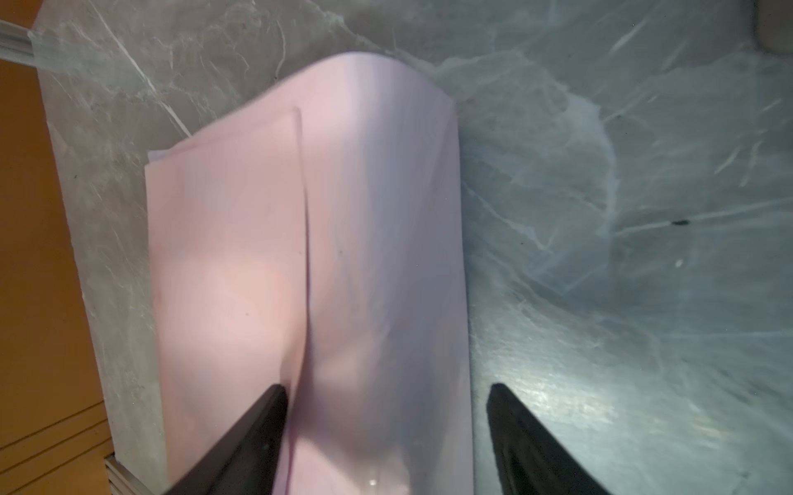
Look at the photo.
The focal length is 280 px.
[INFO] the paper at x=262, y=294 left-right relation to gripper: left
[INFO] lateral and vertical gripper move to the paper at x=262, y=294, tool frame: left 4.4 cm, up 2.5 cm
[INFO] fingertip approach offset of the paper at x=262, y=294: 2.1 cm
